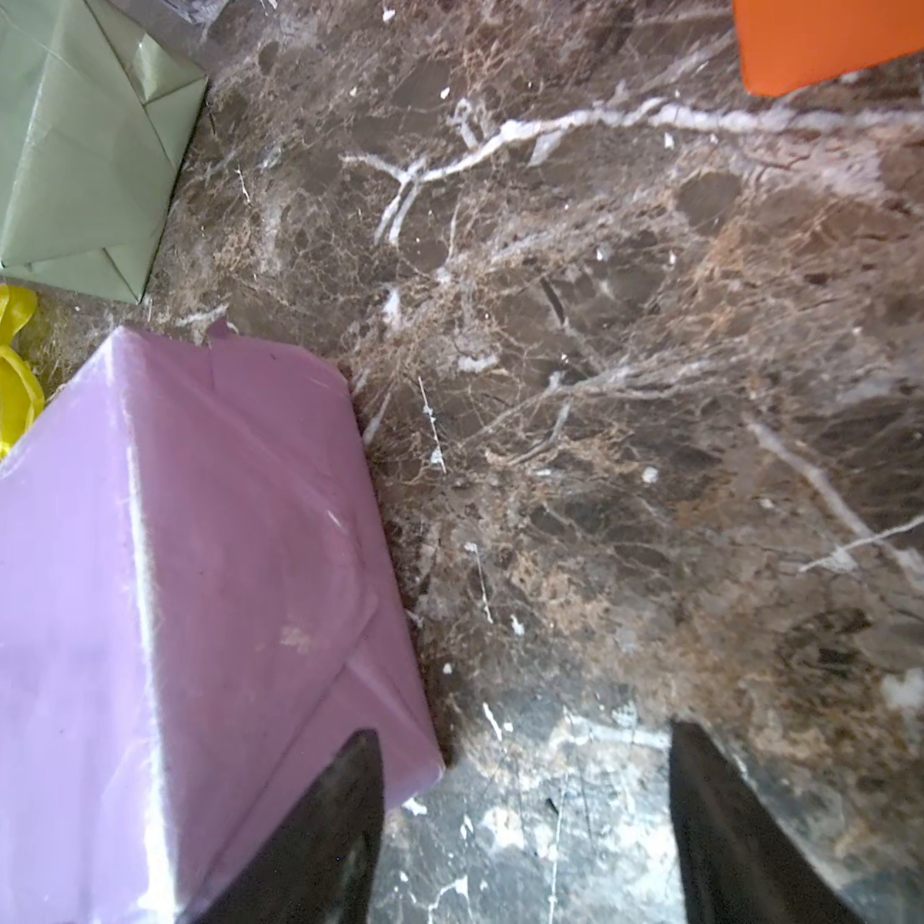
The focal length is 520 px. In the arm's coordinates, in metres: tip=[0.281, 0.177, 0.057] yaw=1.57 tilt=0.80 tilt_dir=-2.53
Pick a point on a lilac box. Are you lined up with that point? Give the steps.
Lilac box: pixel (175, 637)
Where the gripper would land if lowered vertically: (620, 693)
Error right in the image: about -0.074 m
Error up in the image: about 0.016 m
Image right, in the arm's axes = (cos(yaw), sin(yaw)) = (cos(1.57), sin(1.57)) = (0.001, 1.000)
Image up, in the arm's axes = (-sin(yaw), cos(yaw)) = (-1.000, 0.001)
Move = error right * image right + error up * image up = -0.074 * (0.001, 1.000) + 0.016 * (-1.000, 0.001) = (-0.016, -0.074) m
Target = tip + move = (0.281, 0.177) + (-0.016, -0.074) = (0.265, 0.103) m
Distance to move = sqrt((-0.016)^2 + (-0.074)^2) = 0.076 m
Lined up (within 0.02 m)? 0.076 >= 0.02, so no
